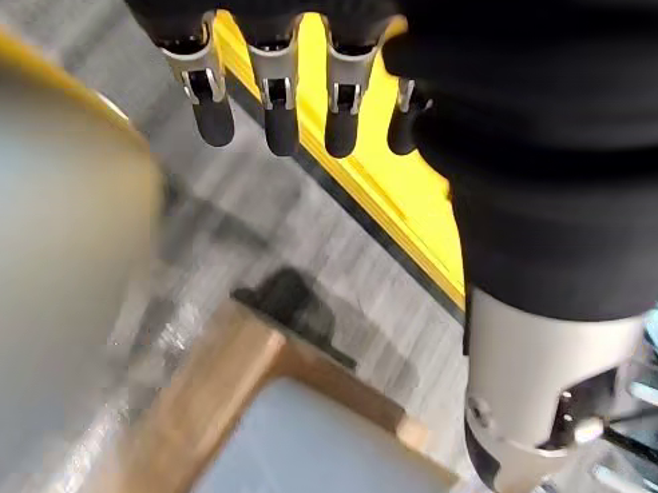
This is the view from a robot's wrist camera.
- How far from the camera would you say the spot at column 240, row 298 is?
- Around 707 mm.
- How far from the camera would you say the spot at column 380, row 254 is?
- Around 859 mm.
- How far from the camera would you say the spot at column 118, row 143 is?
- Around 142 mm.
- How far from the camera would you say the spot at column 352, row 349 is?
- Around 862 mm.
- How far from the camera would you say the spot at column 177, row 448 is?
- Around 573 mm.
